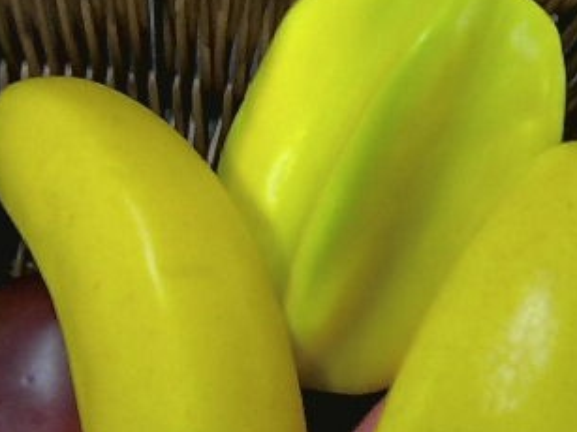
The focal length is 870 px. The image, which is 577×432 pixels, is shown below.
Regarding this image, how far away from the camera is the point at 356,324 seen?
0.186 metres

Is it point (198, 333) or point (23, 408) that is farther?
point (23, 408)

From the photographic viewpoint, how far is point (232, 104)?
24.6 centimetres

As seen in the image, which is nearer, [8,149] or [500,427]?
[500,427]

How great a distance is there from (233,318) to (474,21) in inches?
3.04

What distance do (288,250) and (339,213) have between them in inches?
0.63

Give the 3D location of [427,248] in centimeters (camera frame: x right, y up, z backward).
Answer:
(3.0, -0.7, -18.4)

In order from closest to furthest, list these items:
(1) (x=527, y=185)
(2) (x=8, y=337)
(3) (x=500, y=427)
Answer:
1. (3) (x=500, y=427)
2. (1) (x=527, y=185)
3. (2) (x=8, y=337)

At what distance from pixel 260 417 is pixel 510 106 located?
0.082 metres

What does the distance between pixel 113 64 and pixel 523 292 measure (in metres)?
0.142

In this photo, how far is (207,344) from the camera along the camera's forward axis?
0.162 m

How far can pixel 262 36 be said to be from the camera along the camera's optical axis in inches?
9.29

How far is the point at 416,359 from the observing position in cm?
15.7

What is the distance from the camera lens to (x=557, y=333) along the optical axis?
5.76 inches

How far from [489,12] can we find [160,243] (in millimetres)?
82

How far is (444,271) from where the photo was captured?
186 mm

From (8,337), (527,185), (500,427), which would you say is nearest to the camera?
(500,427)

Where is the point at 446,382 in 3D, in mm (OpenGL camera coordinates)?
(28, -29, -149)

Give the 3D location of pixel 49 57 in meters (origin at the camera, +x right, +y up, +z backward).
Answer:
(-0.064, 0.042, -0.246)

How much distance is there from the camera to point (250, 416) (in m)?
0.163

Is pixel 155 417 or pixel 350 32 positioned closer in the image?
pixel 155 417

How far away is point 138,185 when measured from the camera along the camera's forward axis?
17.3 cm

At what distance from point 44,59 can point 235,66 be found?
0.052 meters
